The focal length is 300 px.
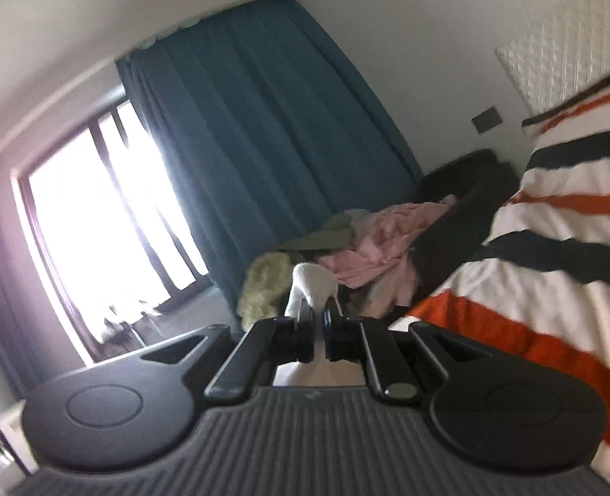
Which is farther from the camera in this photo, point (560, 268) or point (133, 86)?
point (133, 86)

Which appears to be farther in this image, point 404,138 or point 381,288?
point 404,138

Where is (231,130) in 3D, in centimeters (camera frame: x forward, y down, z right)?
(160.7, -66.7, -42.6)

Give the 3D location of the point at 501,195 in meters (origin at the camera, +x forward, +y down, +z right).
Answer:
(1.076, -0.216, 0.835)

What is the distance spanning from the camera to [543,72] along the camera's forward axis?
27.96 inches

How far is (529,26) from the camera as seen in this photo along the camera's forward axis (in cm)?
63.9

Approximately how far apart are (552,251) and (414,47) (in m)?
1.377

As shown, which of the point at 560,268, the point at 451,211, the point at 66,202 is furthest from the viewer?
the point at 66,202

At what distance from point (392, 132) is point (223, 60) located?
46.93 inches

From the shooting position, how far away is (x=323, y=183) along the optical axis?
5.641 ft

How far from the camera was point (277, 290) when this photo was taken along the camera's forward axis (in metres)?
1.299

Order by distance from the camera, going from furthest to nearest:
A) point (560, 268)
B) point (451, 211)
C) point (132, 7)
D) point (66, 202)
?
point (66, 202) → point (132, 7) → point (451, 211) → point (560, 268)

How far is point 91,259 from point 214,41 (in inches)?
64.85

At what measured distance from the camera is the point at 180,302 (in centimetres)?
168.3

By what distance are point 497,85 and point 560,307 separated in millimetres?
1167

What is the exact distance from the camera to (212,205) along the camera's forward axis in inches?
61.56

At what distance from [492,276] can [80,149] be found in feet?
7.763

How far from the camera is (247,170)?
5.339 feet

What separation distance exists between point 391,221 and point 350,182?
576 millimetres

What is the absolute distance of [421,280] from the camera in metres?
1.056

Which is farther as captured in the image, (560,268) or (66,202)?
(66,202)

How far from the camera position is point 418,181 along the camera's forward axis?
1849 millimetres

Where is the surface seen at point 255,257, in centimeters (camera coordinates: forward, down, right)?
(159.0, 4.8, -26.1)
